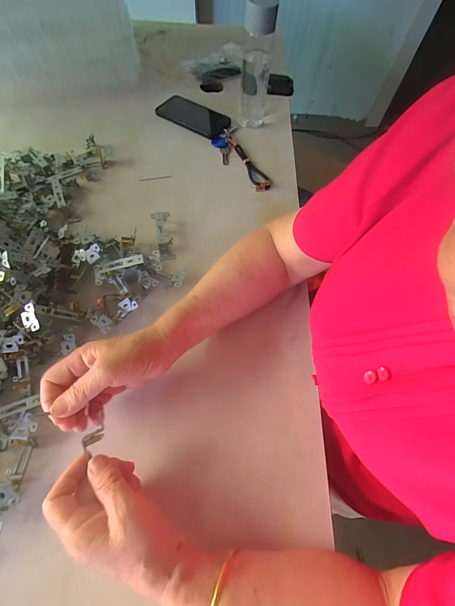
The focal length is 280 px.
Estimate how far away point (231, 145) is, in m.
0.578
